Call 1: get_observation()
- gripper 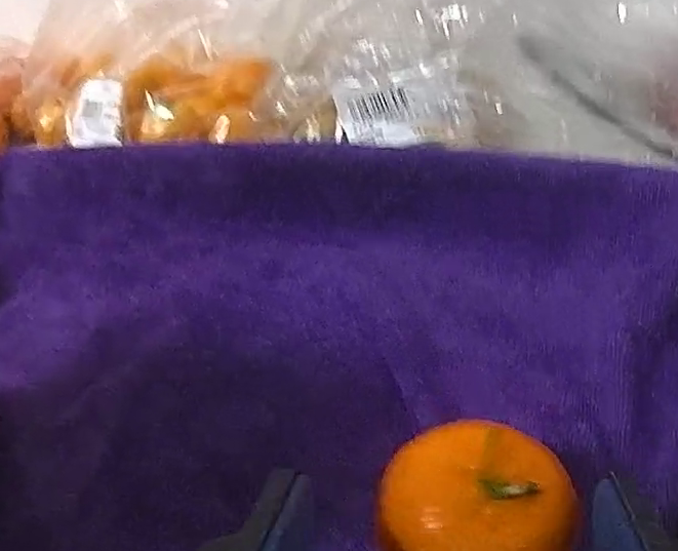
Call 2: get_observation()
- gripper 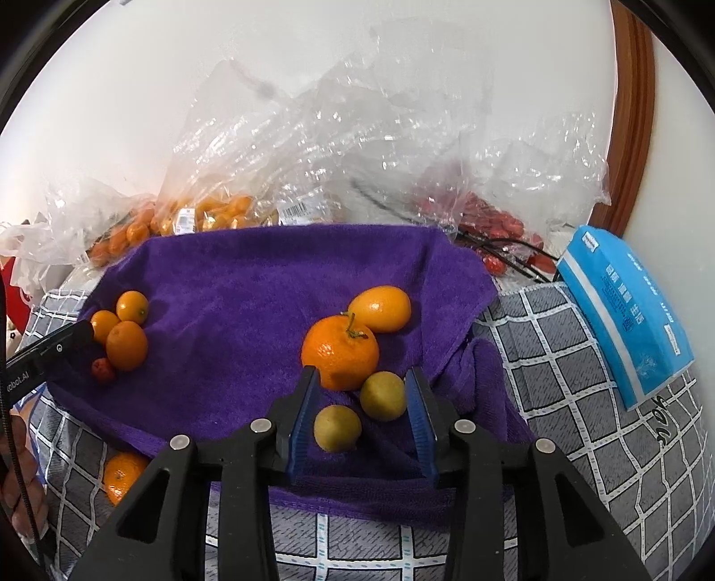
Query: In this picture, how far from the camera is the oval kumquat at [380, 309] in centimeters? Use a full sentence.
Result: Measured from the camera, the oval kumquat at [380, 309] is 17.3 cm away.
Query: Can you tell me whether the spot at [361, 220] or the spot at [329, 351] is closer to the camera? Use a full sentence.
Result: Checking the spot at [361, 220] against the spot at [329, 351], the one with less depth is the spot at [329, 351].
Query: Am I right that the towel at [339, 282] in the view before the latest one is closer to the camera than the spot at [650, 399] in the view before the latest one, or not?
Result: no
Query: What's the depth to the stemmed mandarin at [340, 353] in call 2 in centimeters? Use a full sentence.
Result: Seen from the camera, the stemmed mandarin at [340, 353] in call 2 lies at a depth of 14.1 cm.
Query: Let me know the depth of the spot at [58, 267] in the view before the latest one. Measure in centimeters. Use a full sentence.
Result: The depth of the spot at [58, 267] in the view before the latest one is 25.4 cm.
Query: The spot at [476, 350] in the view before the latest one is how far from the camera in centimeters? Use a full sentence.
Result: Measured from the camera, the spot at [476, 350] in the view before the latest one is 18.7 cm away.
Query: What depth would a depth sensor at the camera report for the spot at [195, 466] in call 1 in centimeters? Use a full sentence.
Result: The depth of the spot at [195, 466] in call 1 is 17.3 cm.
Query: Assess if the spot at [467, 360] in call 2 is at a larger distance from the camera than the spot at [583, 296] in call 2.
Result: no
